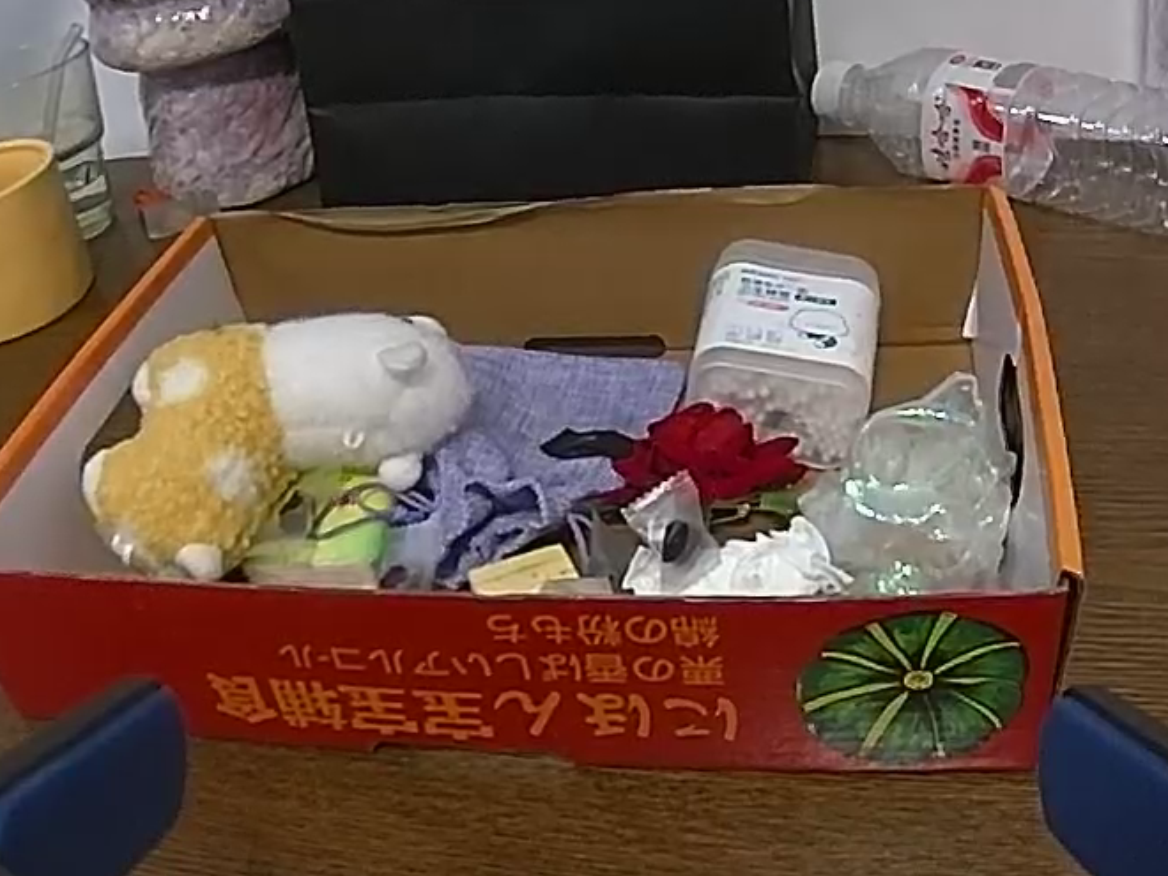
> A card covers exactly one half of the image, right or left. Which half must it be if the white lidded jar is hidden?
right
> Going left to right through the image, is the white lidded jar the first of the yellow-and-white plush toy and the white lidded jar you would count?
no
> If something struck the yellow-and-white plush toy on its right as seen in the photo, would the yellow-and-white plush toy move toward the middle or the edge of the frame?
the edge
